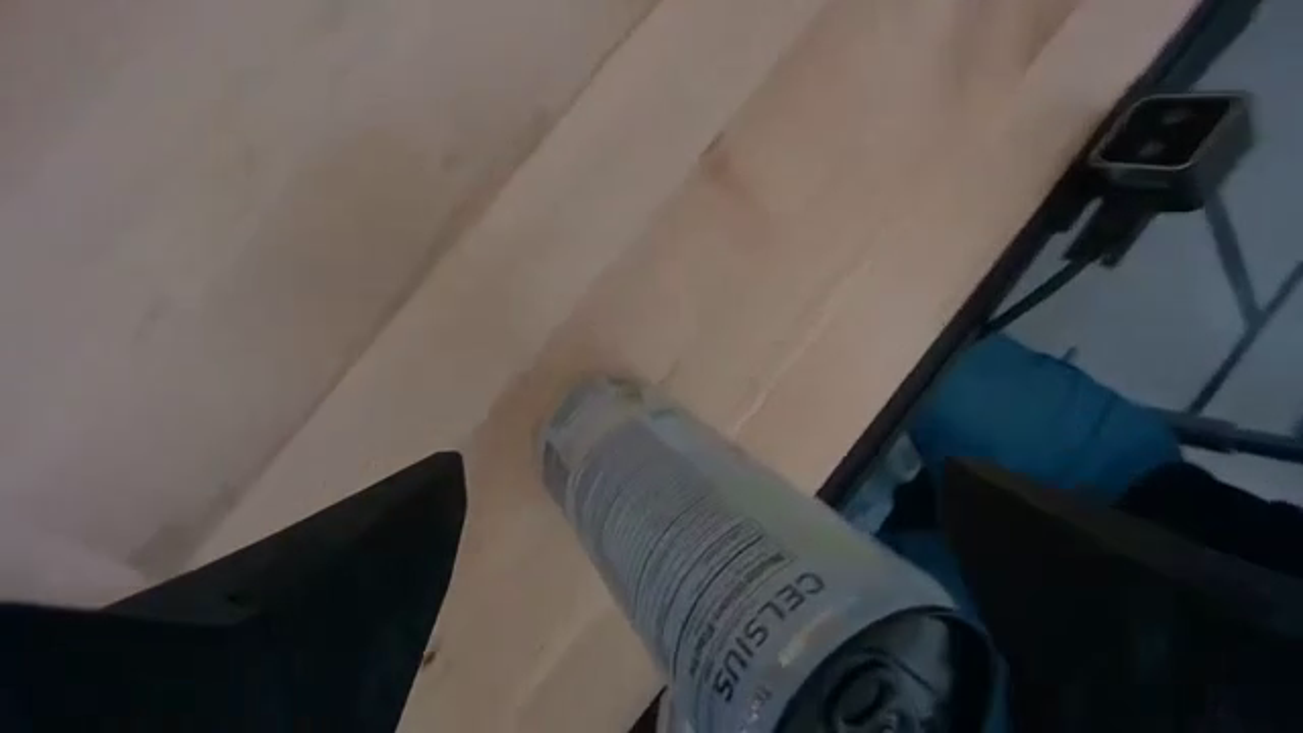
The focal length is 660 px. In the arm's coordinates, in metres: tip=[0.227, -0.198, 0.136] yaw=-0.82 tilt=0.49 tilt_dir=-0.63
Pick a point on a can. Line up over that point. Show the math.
Can: at (807, 638)
Going straight down, the gripper lands at: (500, 339)
Error right in the picture ≈ 0.008 m
Error up in the picture ≈ -0.022 m
Picture right, in the arm's axes = (cos(yaw), sin(yaw)) = (cos(-0.82), sin(-0.82)) = (0.682, -0.731)
Picture up, in the arm's axes = (-sin(yaw), cos(yaw)) = (0.731, 0.682)
Move = error right × picture right + error up × picture up = 0.008 × (0.682, -0.731) + (-0.022) × (0.731, 0.682) = (-0.011, -0.021) m
Goal = tip + move = (0.227, -0.198) + (-0.011, -0.021) = (0.216, -0.219) m
Length of the move = √((-0.011)² + (-0.021)²) = 0.024 m
Lined up before moving (within 0.02 m)? 0.024 ≥ 0.02, so no
